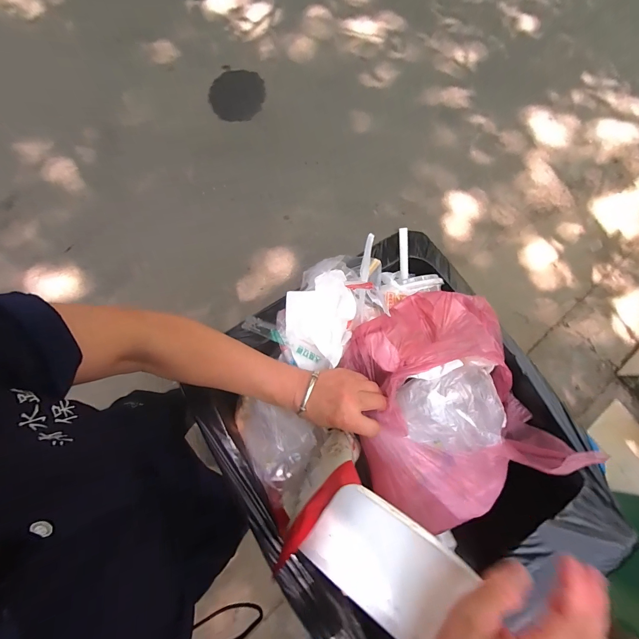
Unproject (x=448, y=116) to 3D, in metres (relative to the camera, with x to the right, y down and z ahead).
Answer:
(0.645, -1.013, 1.580)

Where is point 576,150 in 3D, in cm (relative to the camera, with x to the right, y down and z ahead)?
(124.1, -81.3, 152.8)

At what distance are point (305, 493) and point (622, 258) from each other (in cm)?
173.2

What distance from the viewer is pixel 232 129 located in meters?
1.54

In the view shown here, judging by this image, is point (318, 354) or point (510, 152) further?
point (510, 152)

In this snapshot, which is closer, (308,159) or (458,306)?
(458,306)

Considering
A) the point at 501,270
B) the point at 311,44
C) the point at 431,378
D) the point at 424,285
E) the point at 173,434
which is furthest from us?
the point at 311,44

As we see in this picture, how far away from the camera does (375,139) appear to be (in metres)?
1.55

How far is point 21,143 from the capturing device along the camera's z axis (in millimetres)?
1351

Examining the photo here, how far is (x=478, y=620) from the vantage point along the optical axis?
0.23 metres

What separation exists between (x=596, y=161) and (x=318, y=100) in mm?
1374

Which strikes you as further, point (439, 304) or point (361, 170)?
point (361, 170)

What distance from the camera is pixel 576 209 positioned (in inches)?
57.61

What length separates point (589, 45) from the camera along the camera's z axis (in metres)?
1.56

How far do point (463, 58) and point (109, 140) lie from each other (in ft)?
5.95

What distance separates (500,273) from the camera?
1.39 meters

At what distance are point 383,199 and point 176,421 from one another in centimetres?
119.7

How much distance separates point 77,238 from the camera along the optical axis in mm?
1555

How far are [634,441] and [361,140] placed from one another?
5.423 ft

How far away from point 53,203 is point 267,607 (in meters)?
1.85

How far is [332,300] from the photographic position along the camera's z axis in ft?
1.36

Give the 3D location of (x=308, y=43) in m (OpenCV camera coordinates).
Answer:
(-0.061, -1.473, 1.689)

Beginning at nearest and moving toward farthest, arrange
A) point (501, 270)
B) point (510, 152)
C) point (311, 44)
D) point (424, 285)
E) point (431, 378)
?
point (431, 378)
point (424, 285)
point (501, 270)
point (510, 152)
point (311, 44)
